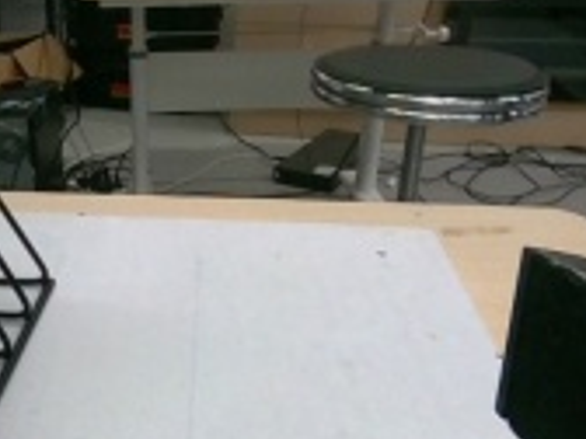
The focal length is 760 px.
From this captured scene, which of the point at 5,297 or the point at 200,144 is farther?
the point at 200,144

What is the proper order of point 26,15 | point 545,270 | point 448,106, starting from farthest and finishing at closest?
point 26,15 → point 448,106 → point 545,270

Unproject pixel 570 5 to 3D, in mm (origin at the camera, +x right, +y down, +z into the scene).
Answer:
(807, -644, 2576)

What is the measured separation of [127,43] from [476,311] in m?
2.651

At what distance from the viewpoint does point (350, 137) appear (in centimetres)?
257.5

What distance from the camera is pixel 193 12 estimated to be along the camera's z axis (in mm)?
2659

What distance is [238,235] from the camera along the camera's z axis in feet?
1.383

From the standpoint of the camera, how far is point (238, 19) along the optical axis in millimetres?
2502

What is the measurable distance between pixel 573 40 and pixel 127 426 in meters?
2.597

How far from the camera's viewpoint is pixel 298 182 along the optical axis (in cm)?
226.6

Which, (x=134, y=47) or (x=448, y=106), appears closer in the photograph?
(x=448, y=106)

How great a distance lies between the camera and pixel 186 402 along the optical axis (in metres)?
0.283

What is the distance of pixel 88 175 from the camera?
2142 mm

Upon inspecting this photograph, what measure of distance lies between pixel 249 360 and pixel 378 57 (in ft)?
3.108

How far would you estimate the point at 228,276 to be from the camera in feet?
1.234

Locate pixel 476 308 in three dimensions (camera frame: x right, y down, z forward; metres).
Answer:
(0.079, 0.041, 0.368)

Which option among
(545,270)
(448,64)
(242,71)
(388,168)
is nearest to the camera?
(545,270)

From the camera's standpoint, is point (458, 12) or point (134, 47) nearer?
point (134, 47)

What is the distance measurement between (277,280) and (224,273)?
1.01 inches

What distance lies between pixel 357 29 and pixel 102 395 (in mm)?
2302

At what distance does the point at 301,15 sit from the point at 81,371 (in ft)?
7.518

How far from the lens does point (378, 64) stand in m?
1.153

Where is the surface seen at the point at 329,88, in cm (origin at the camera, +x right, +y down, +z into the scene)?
(4.4, -18.1, 110.8)
